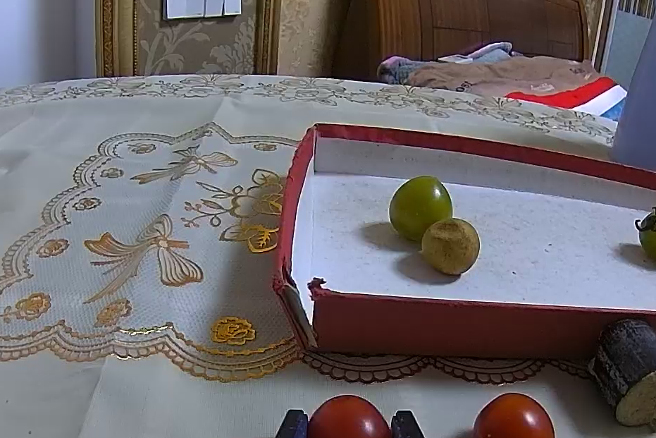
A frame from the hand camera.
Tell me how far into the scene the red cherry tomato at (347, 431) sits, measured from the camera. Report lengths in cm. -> 14.2 centimeters
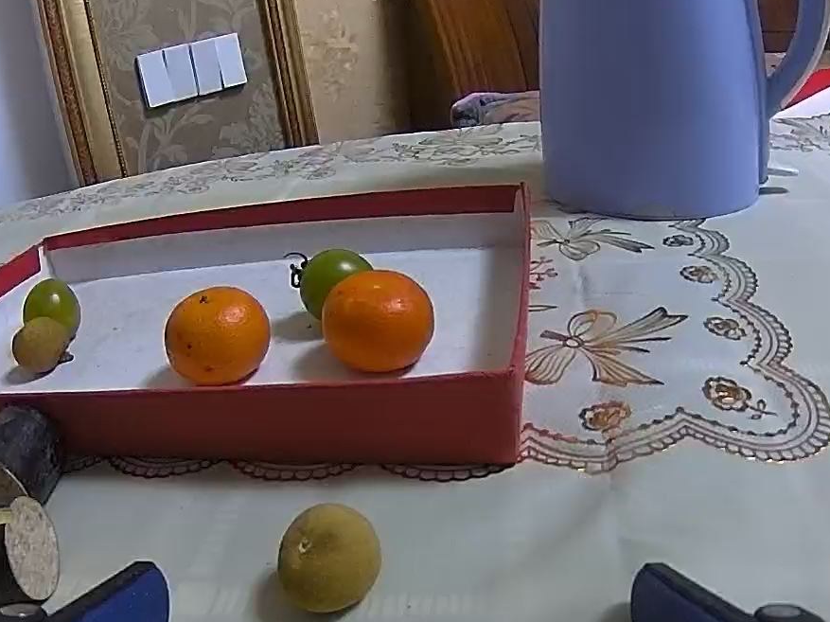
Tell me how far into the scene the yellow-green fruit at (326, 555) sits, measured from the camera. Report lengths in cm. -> 17.0 centimeters
